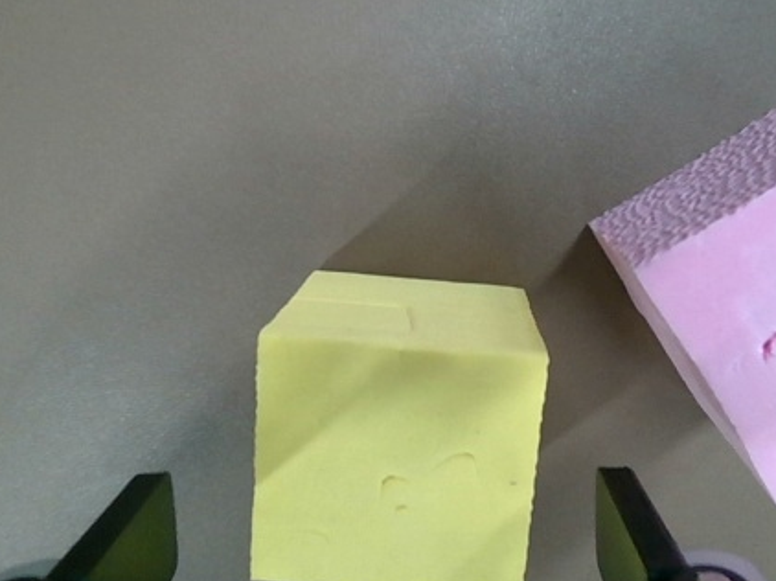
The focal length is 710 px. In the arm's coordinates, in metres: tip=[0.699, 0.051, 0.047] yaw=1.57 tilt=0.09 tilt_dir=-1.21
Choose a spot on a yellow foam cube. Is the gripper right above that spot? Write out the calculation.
Yellow foam cube: pixel (401, 387)
Where the gripper would land: (386, 482)
Offset right in the image ≈ 0.005 m
Offset up in the image ≈ 0.027 m
Image right, in the arm's axes = (cos(yaw), sin(yaw)) = (cos(1.57), sin(1.57)) = (0.001, 1.000)
Image up, in the arm's axes = (-sin(yaw), cos(yaw)) = (-1.000, 0.001)
Move = offset right × image right + offset up × image up = 0.005 × (0.001, 1.000) + 0.027 × (-1.000, 0.001) = (-0.027, 0.005) m
Goal = tip + move = (0.699, 0.051) + (-0.027, 0.005) = (0.672, 0.056) m
Length of the move = √((-0.027)² + 0.005²) = 0.027 m
Lined up (within 0.02 m)? 0.027 ≥ 0.02, so no
